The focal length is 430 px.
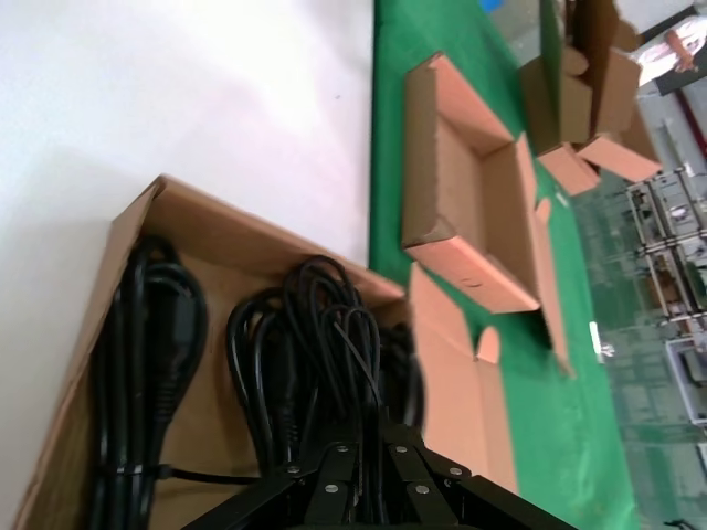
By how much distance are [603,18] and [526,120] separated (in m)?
0.224

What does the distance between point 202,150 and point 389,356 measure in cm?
18.0

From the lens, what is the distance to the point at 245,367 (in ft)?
0.703

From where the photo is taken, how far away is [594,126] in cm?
77.6

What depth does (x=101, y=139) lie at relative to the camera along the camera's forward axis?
0.235m

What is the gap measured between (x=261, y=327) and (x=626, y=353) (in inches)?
149.57

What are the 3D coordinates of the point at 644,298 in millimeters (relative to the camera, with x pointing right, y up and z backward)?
(2814, -314, -4170)

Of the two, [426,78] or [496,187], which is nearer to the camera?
[426,78]

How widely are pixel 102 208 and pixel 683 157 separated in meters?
5.754

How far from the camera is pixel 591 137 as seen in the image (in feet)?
2.597

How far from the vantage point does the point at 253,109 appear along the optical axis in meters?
0.332

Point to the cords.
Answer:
(298, 331)

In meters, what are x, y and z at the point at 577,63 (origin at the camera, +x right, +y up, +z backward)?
(0.339, 0.311, -0.655)

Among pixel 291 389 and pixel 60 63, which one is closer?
pixel 291 389

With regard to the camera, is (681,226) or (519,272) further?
(681,226)

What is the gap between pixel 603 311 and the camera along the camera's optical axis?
319.3 centimetres

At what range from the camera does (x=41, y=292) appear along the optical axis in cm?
19.3

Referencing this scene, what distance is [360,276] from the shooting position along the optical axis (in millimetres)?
273
